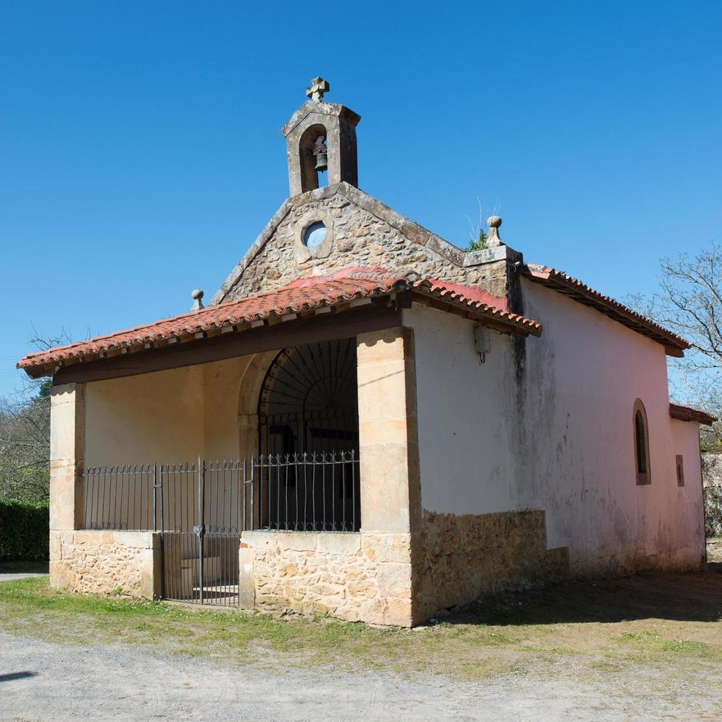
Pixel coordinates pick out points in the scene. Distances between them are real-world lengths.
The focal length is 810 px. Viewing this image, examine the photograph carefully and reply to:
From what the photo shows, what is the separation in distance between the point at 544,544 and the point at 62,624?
5.76 meters

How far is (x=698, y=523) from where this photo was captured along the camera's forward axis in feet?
55.3

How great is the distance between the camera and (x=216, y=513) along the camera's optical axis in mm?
11995

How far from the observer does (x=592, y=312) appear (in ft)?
41.4

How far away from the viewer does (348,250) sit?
11711 mm

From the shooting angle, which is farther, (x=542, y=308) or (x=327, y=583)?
(x=542, y=308)

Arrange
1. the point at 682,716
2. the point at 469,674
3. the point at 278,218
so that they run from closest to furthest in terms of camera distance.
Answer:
the point at 682,716 < the point at 469,674 < the point at 278,218

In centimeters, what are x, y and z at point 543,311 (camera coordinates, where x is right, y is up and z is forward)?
(248, 68, 1096)

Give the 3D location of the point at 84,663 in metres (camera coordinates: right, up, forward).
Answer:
(-2.23, -2.44, 6.49)

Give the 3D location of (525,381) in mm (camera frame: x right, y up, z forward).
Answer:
(2076, -257, 10176)

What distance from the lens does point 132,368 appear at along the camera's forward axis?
34.0 feet

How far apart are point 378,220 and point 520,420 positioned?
3566 millimetres

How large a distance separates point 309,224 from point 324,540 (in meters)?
5.73

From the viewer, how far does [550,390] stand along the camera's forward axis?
10835mm

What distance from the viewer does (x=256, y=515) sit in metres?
11.1

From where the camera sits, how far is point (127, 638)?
7.53 m

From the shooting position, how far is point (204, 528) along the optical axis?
31.1 ft

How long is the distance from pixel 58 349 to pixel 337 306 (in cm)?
500

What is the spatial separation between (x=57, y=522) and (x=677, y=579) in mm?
9559

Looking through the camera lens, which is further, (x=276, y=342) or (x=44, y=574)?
(x=44, y=574)

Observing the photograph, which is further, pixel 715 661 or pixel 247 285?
pixel 247 285

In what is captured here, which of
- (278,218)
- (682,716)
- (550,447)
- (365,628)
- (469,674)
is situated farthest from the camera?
(278,218)

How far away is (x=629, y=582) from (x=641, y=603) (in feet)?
6.44
